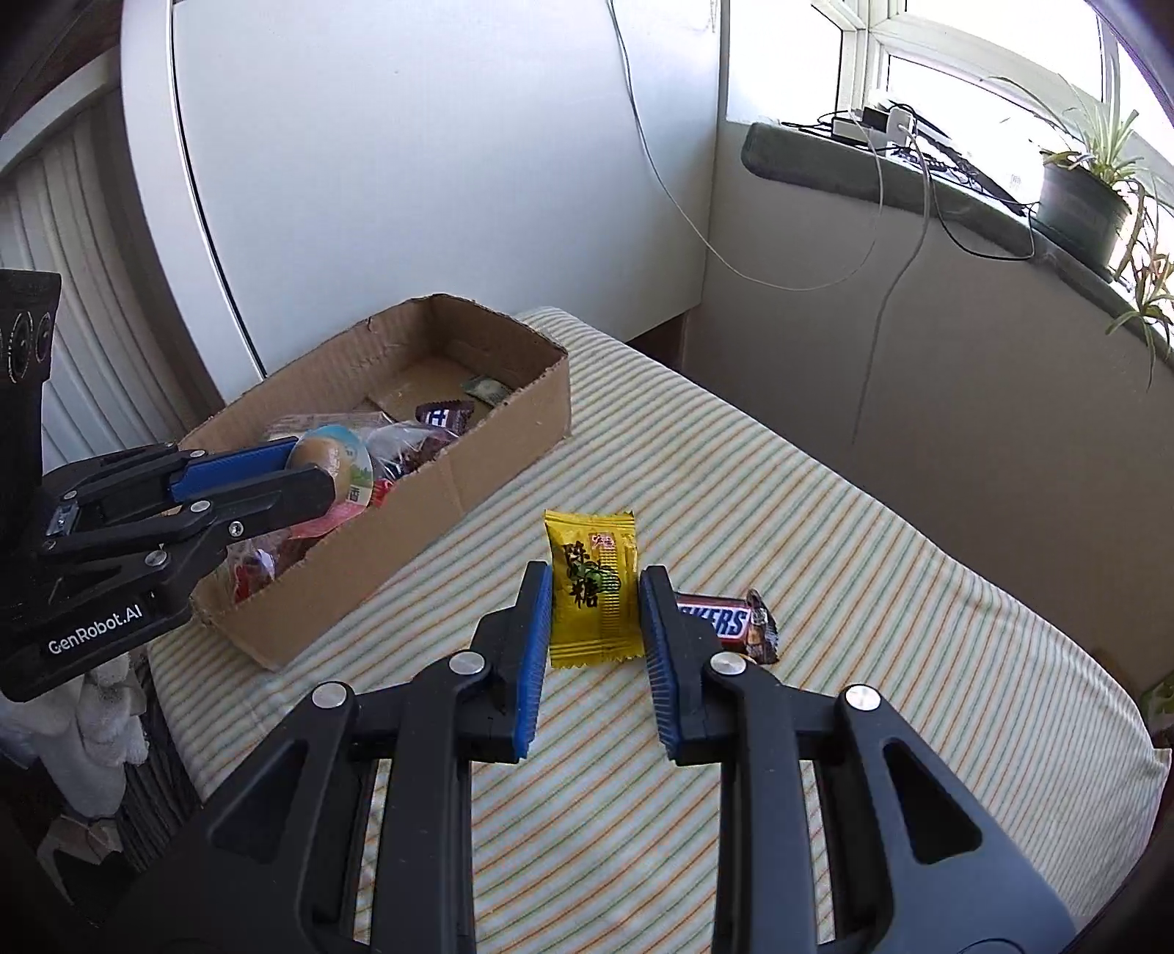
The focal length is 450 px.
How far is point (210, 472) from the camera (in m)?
0.121
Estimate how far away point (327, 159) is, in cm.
23.5
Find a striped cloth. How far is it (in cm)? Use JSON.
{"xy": [593, 839], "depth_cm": 13.9}
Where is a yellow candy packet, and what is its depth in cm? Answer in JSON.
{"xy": [593, 548], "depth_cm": 12.1}
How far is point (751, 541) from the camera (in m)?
0.243
